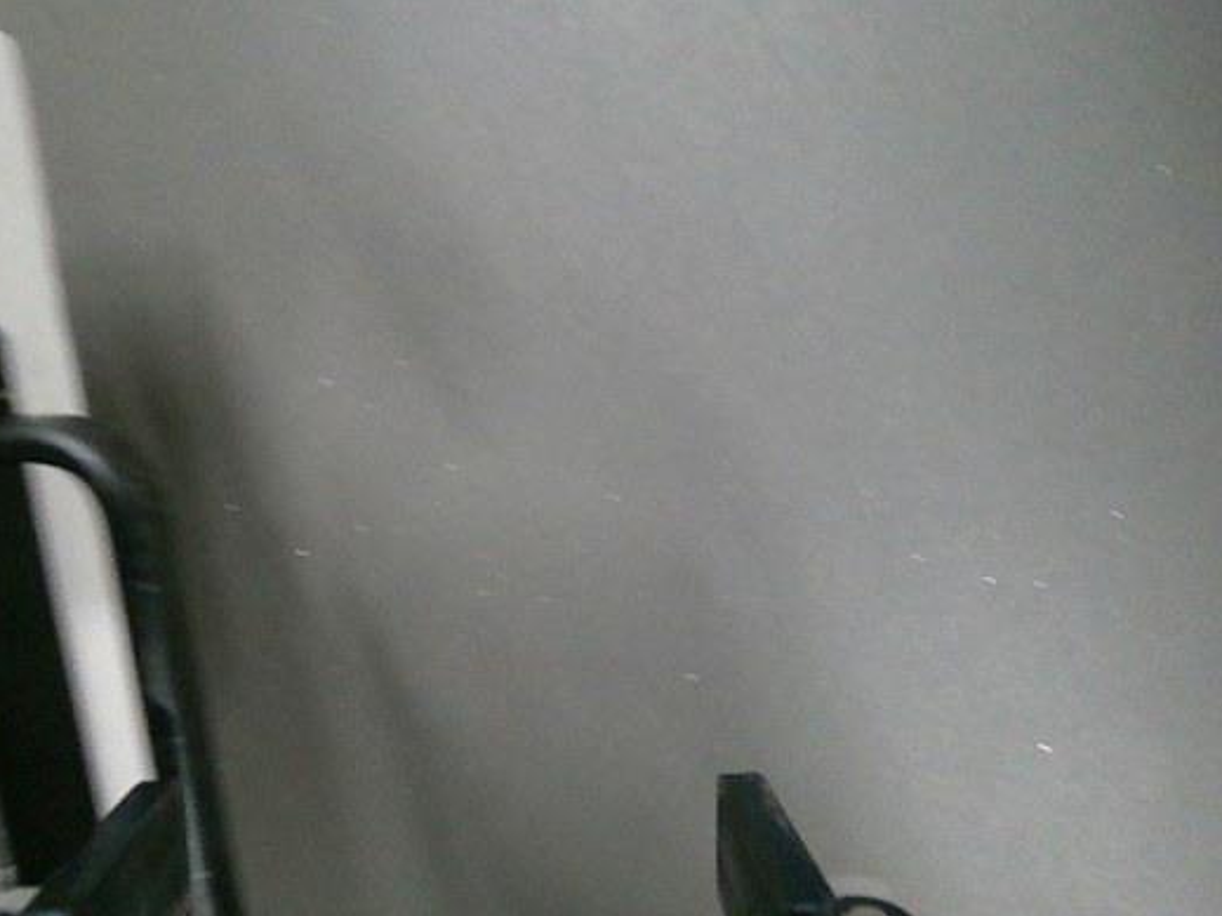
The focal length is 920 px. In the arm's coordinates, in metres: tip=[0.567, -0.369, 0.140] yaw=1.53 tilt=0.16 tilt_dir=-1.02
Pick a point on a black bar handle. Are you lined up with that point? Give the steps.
Black bar handle: pixel (142, 601)
Going straight down, the gripper lands at: (540, 599)
Offset right in the image ~ -0.051 m
Offset up in the image ~ 0.046 m
Image right, in the arm's axes = (cos(yaw), sin(yaw)) = (cos(1.53), sin(1.53)) = (0.041, 0.999)
Image up, in the arm's axes = (-sin(yaw), cos(yaw)) = (-0.999, 0.041)
Move = offset right * image right + offset up * image up = -0.051 * (0.041, 0.999) + 0.046 * (-0.999, 0.041) = (-0.048, -0.049) m
Target = tip + move = (0.567, -0.369) + (-0.048, -0.049) = (0.519, -0.418) m
Distance to move = sqrt((-0.048)**2 + (-0.049)**2) = 0.069 m
Lined up (within 0.02 m)? 0.069 >= 0.02, so no
